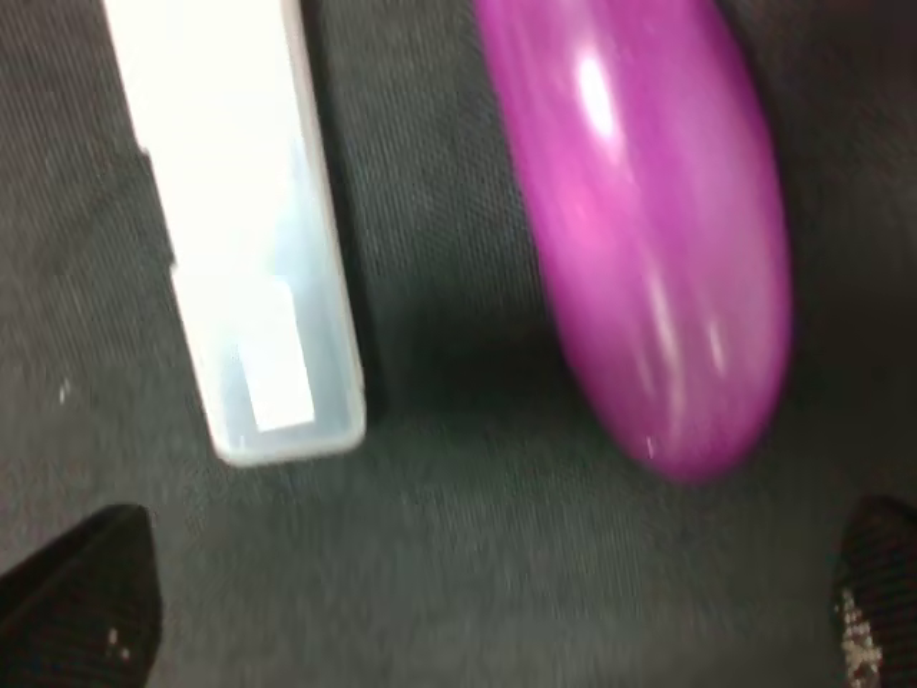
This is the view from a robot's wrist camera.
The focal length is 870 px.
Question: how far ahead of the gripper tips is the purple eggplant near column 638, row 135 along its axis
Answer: 0.05 metres.

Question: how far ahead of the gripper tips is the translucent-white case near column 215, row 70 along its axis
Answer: 0.07 metres.

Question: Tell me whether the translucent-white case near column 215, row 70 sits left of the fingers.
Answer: Yes.

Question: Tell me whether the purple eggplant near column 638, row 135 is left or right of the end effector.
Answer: Right.

